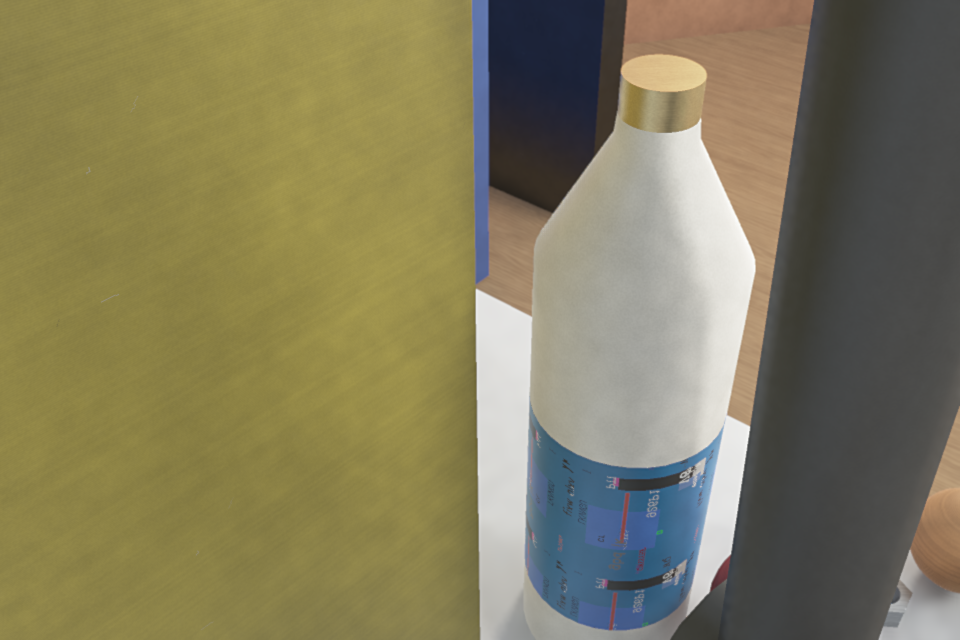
- Which is nearer in depth, point (754, 342) or the bottle at (631, 369)?
- The bottle at (631, 369)
- Depth of point (344, 194) from the viewer?
- 31.1 cm
- depth from camera for point (705, 368)
- 39.8 cm
- How far is point (211, 326) from where the picture was taken?
- 29.6 cm
- What's the camera's distance to point (268, 410)?
- 32.9 cm
- How far is it from point (754, 342) over to the bottle at (631, 369)?
- 135.3 cm
